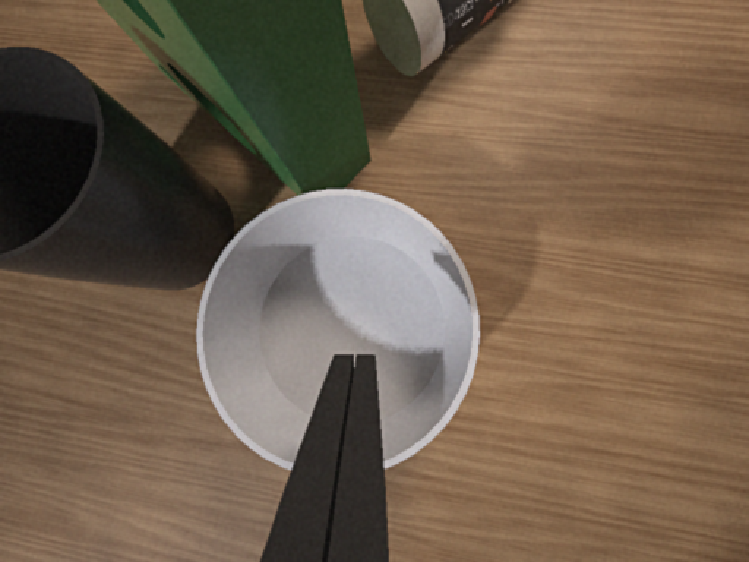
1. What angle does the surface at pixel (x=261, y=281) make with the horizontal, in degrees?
80
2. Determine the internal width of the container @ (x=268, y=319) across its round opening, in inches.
4.4
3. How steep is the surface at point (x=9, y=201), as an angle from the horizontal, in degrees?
89
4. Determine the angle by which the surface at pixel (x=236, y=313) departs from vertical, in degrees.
8
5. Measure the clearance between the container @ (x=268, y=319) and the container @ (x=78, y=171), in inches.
0.8
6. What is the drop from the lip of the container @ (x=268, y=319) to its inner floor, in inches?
1.8
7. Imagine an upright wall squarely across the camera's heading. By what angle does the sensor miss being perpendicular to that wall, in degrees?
10
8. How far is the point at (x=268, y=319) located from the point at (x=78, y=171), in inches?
4.6
